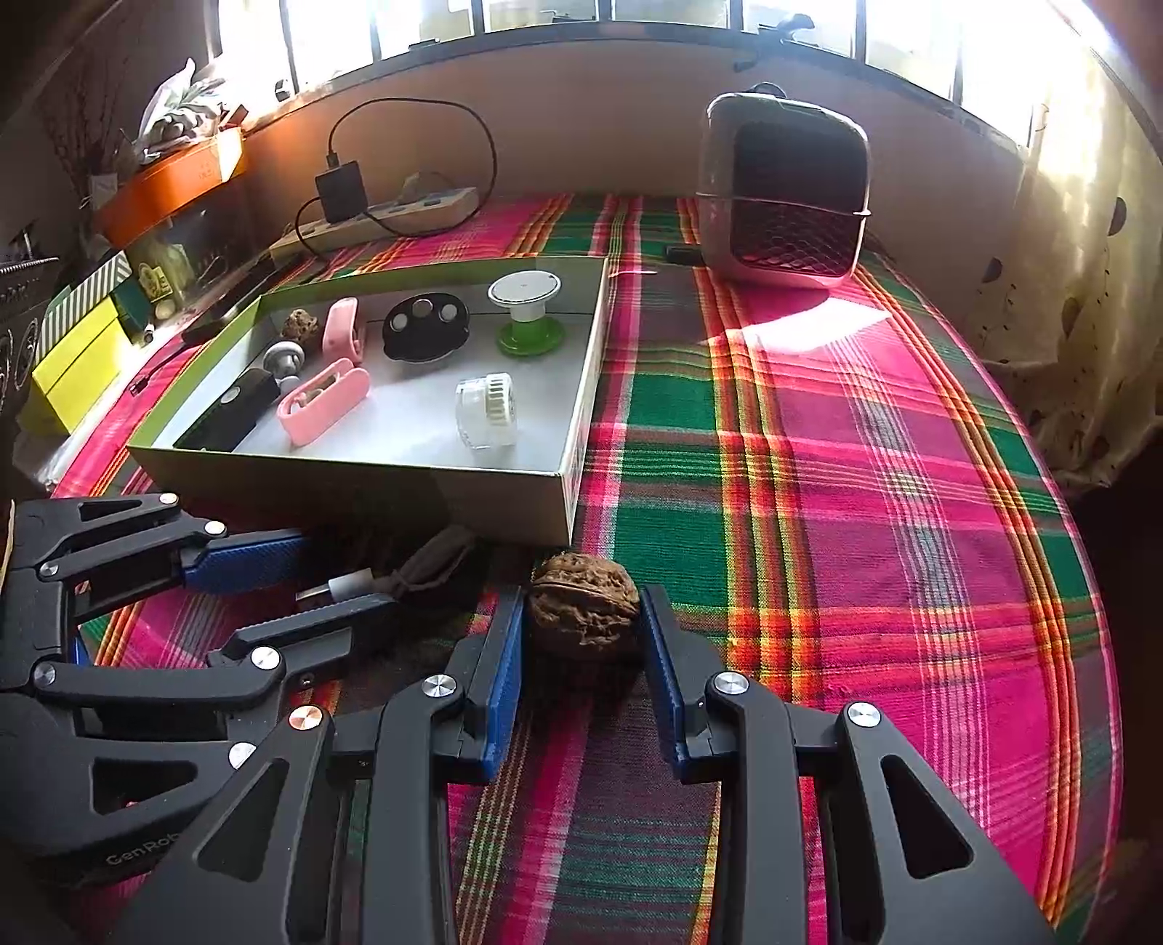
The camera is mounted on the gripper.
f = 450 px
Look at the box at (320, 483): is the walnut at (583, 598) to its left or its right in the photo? Right.
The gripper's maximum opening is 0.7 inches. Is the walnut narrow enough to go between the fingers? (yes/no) No.
